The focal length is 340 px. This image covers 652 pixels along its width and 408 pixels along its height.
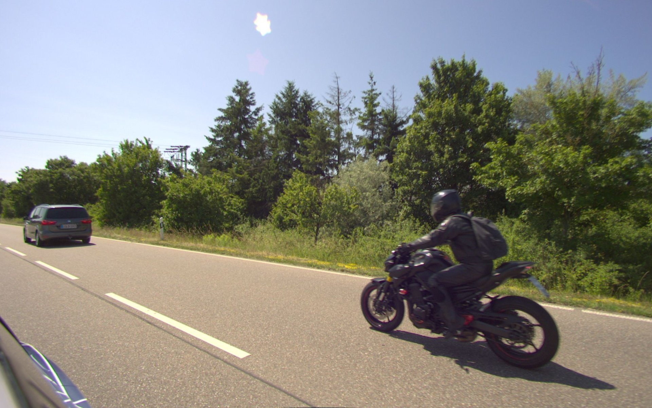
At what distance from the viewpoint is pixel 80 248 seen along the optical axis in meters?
13.3

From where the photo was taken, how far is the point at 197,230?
20.2 m

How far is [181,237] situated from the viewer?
2116 centimetres

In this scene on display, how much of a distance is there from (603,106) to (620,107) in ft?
3.34

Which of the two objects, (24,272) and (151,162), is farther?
(151,162)

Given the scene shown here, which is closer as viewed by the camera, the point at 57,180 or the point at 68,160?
the point at 57,180

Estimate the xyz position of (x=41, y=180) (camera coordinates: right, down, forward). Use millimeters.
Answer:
(-30210, -2370, 36665)

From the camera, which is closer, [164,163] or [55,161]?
[164,163]

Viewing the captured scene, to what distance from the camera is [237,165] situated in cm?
3590

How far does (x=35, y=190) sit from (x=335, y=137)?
34211 mm

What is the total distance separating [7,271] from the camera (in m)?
8.45

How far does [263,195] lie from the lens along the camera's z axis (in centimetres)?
2825

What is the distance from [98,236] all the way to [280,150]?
16284mm

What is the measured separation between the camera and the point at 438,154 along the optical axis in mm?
13653

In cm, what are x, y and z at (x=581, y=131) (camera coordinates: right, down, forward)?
(682, -182, 888)

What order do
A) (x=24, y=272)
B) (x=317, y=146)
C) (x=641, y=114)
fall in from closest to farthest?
1. (x=641, y=114)
2. (x=24, y=272)
3. (x=317, y=146)

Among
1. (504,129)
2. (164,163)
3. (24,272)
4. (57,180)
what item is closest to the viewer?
(24,272)

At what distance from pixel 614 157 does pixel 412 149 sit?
7.69m

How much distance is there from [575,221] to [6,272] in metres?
15.0

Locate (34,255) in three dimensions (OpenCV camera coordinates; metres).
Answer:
(-9.72, 1.74, 11.49)

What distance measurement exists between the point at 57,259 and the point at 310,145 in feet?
53.1

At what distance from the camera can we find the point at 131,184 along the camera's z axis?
99.0 feet

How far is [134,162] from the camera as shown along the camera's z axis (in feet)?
88.6
